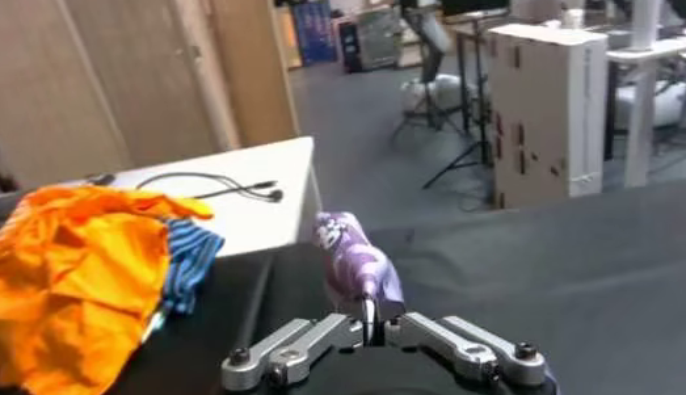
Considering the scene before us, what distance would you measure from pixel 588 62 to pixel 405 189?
1.487m

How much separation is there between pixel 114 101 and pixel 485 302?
192.8cm

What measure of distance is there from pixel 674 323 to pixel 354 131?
3.547 meters

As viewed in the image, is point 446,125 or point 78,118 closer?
point 78,118

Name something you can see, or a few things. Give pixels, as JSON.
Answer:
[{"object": "shirt", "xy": [354, 263]}]

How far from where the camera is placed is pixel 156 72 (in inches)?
71.33

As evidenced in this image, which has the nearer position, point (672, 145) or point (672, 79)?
point (672, 79)

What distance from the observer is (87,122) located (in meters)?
1.955

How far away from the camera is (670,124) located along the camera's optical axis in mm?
2633

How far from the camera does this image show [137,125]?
76.85 inches

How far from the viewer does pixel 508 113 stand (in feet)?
5.814

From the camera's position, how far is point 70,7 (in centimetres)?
175.7

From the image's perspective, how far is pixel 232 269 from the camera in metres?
0.657

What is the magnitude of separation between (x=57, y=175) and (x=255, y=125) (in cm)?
95.2

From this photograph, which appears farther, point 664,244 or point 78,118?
point 78,118

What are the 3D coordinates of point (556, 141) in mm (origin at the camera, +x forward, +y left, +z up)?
(1407, -708, 186)

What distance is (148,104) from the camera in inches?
74.36

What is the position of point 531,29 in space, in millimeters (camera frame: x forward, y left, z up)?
(1539, -681, 604)
